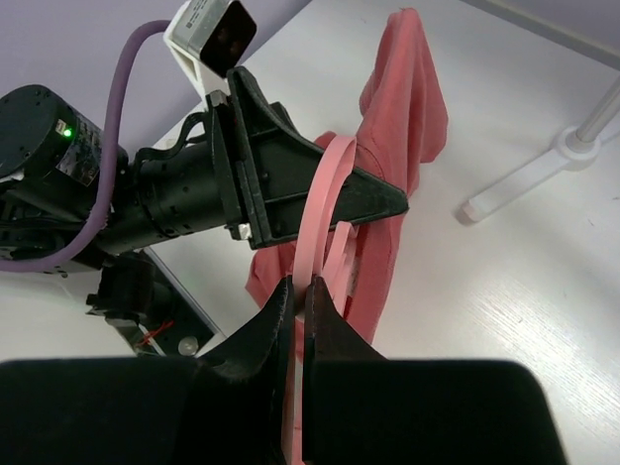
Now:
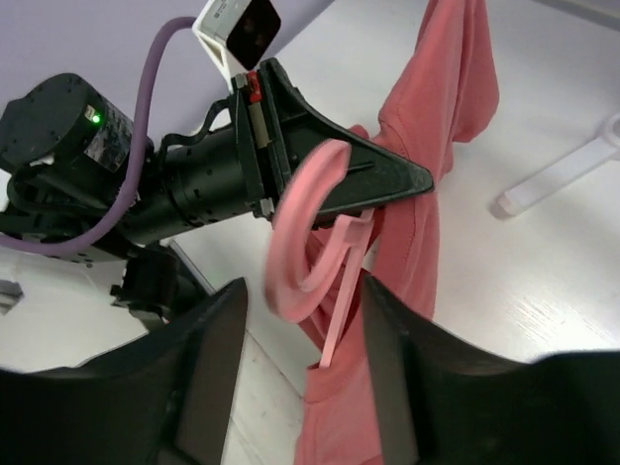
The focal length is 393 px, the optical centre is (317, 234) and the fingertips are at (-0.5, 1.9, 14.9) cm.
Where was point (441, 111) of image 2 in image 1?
[407, 137]
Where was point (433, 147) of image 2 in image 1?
[404, 169]
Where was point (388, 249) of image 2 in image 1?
[369, 267]
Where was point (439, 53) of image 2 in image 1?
[400, 86]
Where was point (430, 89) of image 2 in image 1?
[397, 117]
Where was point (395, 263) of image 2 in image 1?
[373, 280]
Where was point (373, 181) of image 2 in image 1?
[348, 202]
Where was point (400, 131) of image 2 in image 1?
[375, 153]
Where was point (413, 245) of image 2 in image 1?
[390, 262]
